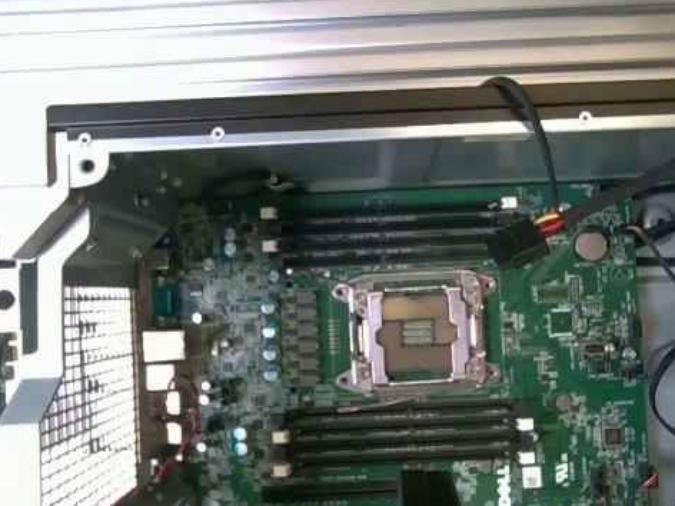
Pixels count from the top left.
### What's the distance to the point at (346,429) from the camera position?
35.0 cm

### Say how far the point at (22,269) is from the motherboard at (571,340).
30.0 cm

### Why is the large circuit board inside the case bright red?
The circuit board is green, not red.

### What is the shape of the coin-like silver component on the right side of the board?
It is round.

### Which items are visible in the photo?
The photo shows a circuit board with a processor socket, memory slots, capacitors, a coin-like battery and cables inside a metal computer case.

